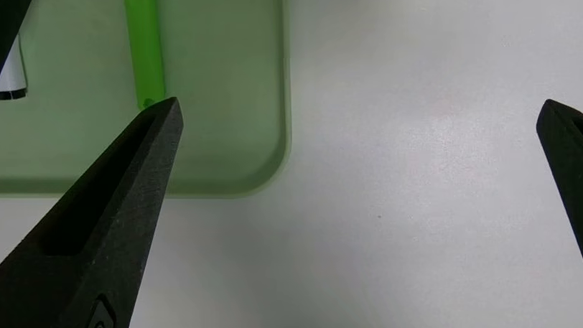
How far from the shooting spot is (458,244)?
26.8 cm

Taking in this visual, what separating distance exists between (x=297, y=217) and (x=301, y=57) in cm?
9.1

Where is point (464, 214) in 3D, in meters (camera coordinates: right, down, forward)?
(0.098, 0.029, 0.261)

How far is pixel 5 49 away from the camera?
0.21m

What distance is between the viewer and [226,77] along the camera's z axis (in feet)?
0.81

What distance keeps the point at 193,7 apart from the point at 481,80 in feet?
0.51

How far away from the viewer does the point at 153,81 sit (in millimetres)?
240

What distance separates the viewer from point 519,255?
267mm

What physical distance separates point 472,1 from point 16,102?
248mm

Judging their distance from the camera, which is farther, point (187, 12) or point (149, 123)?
point (187, 12)

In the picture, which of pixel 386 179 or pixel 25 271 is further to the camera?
pixel 386 179

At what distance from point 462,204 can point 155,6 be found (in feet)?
0.64

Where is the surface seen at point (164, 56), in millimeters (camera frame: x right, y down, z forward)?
(-66, -57, 245)

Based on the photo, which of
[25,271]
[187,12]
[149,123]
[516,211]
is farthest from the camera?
[516,211]

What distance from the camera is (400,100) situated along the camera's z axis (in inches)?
9.60

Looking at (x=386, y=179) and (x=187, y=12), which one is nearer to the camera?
(x=187, y=12)

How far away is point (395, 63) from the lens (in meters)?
0.24

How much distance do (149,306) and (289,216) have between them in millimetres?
107

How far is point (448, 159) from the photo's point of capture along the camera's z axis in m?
0.25

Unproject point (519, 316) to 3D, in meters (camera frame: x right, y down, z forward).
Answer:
(0.138, 0.092, 0.279)

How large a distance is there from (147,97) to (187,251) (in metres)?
0.10

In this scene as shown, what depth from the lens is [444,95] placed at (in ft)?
0.79

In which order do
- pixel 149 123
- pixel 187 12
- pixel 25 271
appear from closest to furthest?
pixel 25 271, pixel 149 123, pixel 187 12
